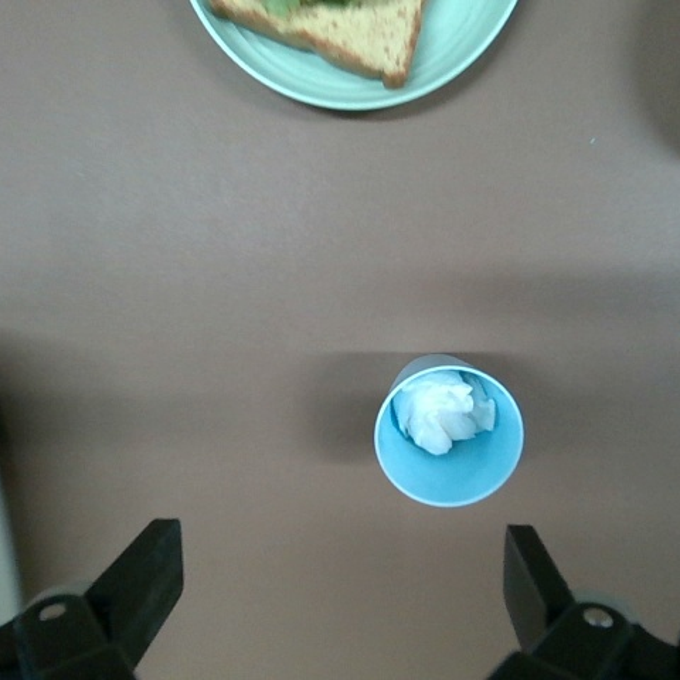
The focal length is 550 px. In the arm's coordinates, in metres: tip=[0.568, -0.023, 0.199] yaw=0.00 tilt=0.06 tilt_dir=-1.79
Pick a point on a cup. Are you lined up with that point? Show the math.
Cup: pixel (456, 478)
Spot straight below the gripper: (367, 394)
Offset right in the picture ≈ 0.053 m
Offset up in the picture ≈ -0.036 m
Picture right, in the arm's axes = (cos(yaw), sin(yaw)) = (cos(0.00), sin(0.00)) = (1.000, 0.000)
Picture up, in the arm's axes = (-sin(yaw), cos(yaw)) = (0.000, 1.000)
Move = offset right × picture right + offset up × picture up = 0.053 × (1.000, 0.000) + (-0.036) × (0.000, 1.000) = (0.053, -0.036) m
Target = tip + move = (0.568, -0.023) + (0.053, -0.036) = (0.621, -0.059) m
Length of the move = √(0.053² + (-0.036)²) = 0.064 m
Lined up (within 0.02 m)? 0.064 ≥ 0.02, so no
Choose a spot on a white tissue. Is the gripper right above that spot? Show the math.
White tissue: pixel (441, 410)
Spot straight below the gripper: (367, 394)
Offset right in the picture ≈ 0.045 m
Offset up in the picture ≈ 0.001 m
Picture right, in the arm's axes = (cos(yaw), sin(yaw)) = (cos(0.00), sin(0.00)) = (1.000, 0.000)
Picture up, in the arm's axes = (-sin(yaw), cos(yaw)) = (0.000, 1.000)
Move = offset right × picture right + offset up × picture up = 0.045 × (1.000, 0.000) + 0.001 × (0.000, 1.000) = (0.045, 0.001) m
Target = tip + move = (0.568, -0.023) + (0.045, 0.001) = (0.613, -0.022) m
Length of the move = √(0.045² + 0.001²) = 0.045 m
Lined up (within 0.02 m)? 0.045 ≥ 0.02, so no
